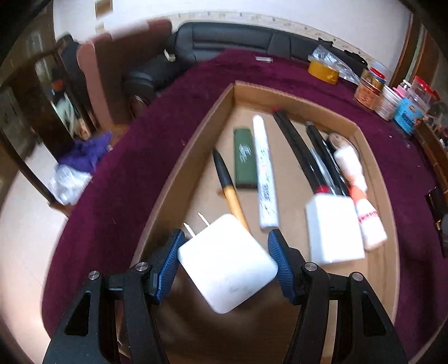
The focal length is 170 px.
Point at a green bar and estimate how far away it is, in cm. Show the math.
Pixel: (244, 158)
Opposite edges: (233, 159), (255, 158)
Apparent span = √((255 - 233)² + (159 - 158)²) = 22 px
Physical span ≈ 2.1 cm
Depth = focal length × physical span / apparent span = 170 × 2.1 / 22 = 16.2 cm
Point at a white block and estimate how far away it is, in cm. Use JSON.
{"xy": [333, 229], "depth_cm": 11.0}
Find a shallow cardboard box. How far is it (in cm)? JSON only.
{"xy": [179, 165], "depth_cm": 11.9}
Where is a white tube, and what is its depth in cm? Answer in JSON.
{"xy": [266, 173], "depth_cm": 14.7}
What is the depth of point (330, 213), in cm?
11.5
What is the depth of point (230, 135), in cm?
19.0
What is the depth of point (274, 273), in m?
0.08
